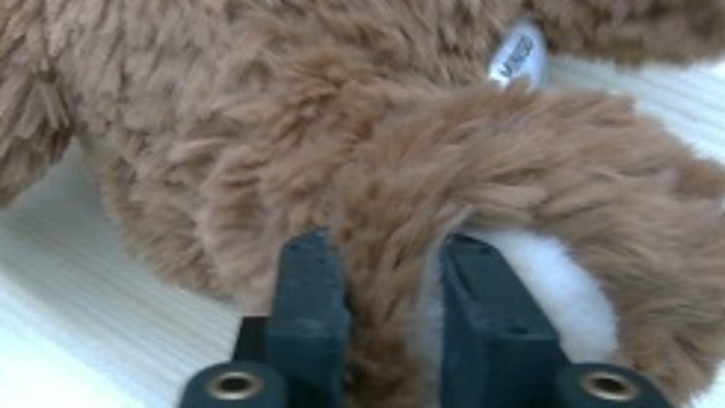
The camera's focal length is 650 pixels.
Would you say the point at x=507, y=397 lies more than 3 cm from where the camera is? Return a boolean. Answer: True
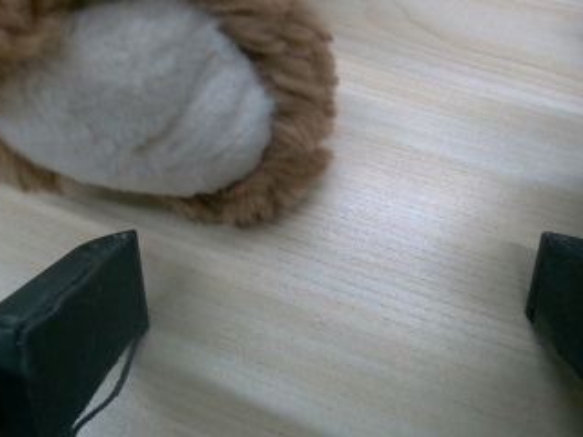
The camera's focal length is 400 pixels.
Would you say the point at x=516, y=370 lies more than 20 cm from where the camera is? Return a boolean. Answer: False
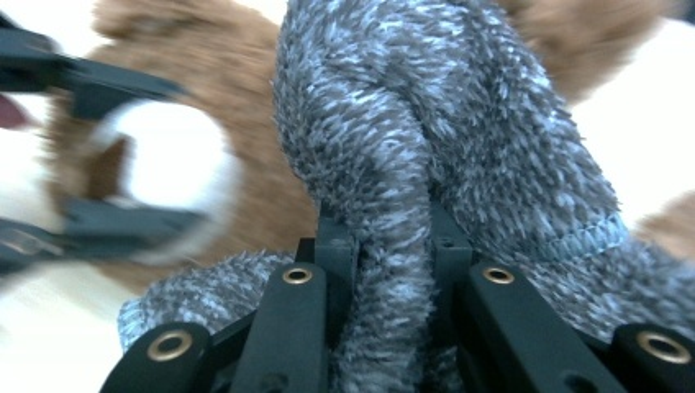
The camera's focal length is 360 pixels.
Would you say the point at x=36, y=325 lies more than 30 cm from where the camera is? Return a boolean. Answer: False
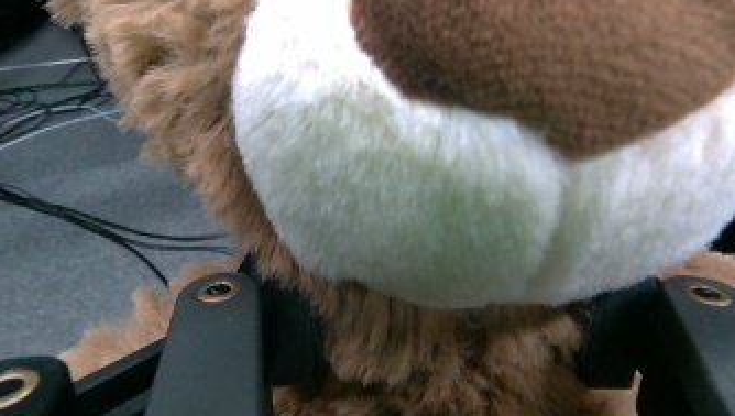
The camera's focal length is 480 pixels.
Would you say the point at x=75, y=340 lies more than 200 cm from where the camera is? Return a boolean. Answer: False
